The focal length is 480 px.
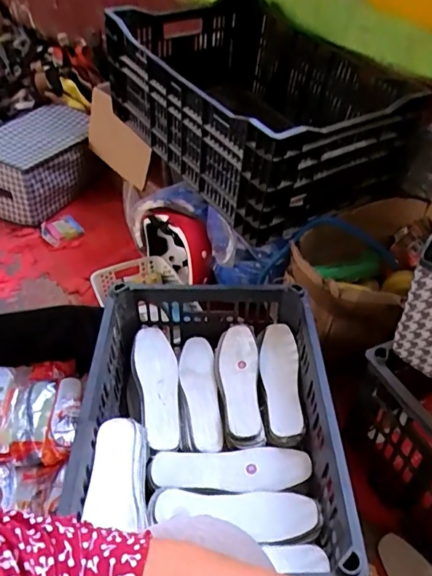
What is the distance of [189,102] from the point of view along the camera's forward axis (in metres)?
0.930

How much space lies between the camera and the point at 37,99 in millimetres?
1650

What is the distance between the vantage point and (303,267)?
914 mm

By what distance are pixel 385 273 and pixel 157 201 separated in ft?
1.815

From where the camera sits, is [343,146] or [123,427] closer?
[123,427]

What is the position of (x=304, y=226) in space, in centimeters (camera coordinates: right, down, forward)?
(18.0, -12.3, 98.6)

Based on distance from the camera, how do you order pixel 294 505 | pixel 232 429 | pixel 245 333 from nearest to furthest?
pixel 294 505
pixel 232 429
pixel 245 333

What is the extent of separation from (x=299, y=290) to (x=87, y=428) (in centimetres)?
41.2

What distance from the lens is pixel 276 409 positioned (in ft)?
2.497

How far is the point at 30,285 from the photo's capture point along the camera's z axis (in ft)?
4.143

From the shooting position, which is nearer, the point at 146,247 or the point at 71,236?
the point at 146,247

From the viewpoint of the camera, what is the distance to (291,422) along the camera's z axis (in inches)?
29.16

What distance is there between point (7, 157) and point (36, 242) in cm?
27.4

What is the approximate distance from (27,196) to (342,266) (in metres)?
0.968

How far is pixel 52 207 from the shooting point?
150.3 centimetres

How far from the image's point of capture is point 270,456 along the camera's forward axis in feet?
2.348

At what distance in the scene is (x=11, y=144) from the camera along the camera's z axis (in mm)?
1466

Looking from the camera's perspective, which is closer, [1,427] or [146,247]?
[1,427]

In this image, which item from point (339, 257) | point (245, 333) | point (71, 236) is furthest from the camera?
point (71, 236)

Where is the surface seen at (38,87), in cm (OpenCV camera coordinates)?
(-55.0, -62.0, 154.8)

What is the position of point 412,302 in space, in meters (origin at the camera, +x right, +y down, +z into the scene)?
(0.270, 0.021, 0.655)

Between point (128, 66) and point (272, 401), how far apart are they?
755mm

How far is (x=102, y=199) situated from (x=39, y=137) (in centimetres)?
24.8
